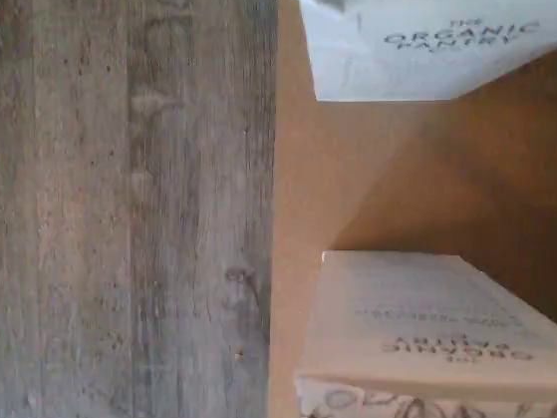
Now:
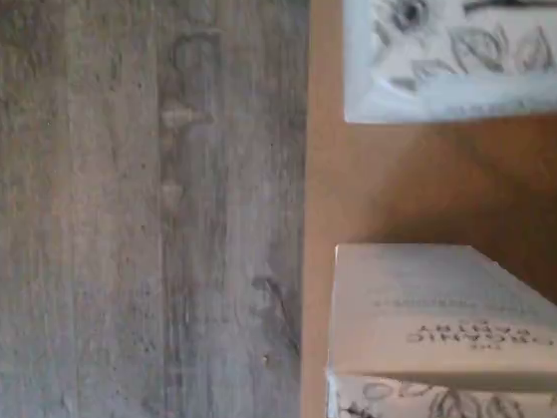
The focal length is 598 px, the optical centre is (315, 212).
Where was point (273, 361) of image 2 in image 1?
[247, 358]
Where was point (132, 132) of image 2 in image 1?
[100, 117]
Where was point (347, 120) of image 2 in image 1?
[317, 98]
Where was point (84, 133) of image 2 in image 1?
[50, 118]
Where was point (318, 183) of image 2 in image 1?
[288, 163]
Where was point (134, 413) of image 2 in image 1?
[100, 412]
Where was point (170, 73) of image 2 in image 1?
[141, 56]
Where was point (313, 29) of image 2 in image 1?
[283, 3]
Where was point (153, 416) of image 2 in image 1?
[121, 416]
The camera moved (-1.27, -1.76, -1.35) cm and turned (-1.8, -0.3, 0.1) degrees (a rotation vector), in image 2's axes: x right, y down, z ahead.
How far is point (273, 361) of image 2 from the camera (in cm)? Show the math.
In image 1: (247, 358)
Lens distortion: small
Corrected for the turn = (247, 358) rotated by (1.8, 0.3, -0.1) degrees = (251, 338)
Parallax in y = 338 − 361 = -23 px
Pixels from centre = 338 − 212 = 126 px
Depth = (focal length × move down − pixels from centre × move ahead) / parallax = (598 × (-1.76) − 126 × (-1.35)) / (-23) = (-1052.48 − (-170.1)) / (-23) = -882.38 / (-23) = 38.4 cm
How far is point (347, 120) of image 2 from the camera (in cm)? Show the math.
In image 1: (317, 98)
Lens distortion: small
Corrected for the turn = (317, 98) rotated by (1.8, 0.3, -0.1) degrees = (320, 78)
Parallax in y = 78 − 120 = -42 px
Pixels from centre = 78 − 212 = -134 px
Depth = (focal length × move down − pixels from centre × move ahead) / parallax = (598 × (-1.76) − (-134) × (-1.35)) / (-42) = (-1052.48 − 180.9) / (-42) = -1233.38 / (-42) = 29.4 cm
